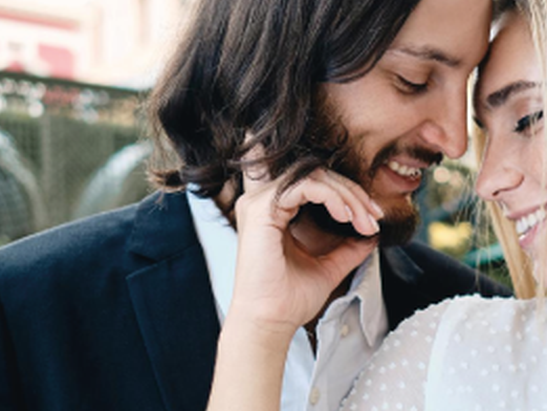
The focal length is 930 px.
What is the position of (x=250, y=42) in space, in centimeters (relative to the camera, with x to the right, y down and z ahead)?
(-5, -39, 224)

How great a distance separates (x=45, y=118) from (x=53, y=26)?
63.2 feet

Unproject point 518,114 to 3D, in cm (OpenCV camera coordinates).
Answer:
(53, -20, 199)

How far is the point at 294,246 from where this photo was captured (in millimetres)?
2094

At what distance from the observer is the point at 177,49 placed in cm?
250

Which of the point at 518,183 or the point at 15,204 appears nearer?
the point at 518,183

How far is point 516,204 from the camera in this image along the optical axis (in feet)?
6.64

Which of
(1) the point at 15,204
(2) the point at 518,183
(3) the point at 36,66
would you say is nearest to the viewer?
(2) the point at 518,183

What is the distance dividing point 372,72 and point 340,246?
0.41m

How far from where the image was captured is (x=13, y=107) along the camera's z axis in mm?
14573

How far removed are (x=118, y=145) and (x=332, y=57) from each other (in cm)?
1422

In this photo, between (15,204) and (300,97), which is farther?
(15,204)

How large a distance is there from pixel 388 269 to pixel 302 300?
0.66 meters

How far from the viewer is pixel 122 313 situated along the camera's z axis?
206 cm

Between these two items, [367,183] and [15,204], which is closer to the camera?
[367,183]

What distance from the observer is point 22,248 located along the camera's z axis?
2.12 m

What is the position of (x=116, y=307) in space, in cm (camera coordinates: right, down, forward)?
(-35, 22, 207)

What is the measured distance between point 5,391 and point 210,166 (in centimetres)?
69

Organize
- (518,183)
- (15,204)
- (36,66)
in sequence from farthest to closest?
(36,66) → (15,204) → (518,183)

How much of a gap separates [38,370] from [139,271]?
11.9 inches

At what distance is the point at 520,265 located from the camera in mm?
2363

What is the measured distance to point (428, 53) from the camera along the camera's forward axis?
209cm

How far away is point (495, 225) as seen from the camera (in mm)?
2423
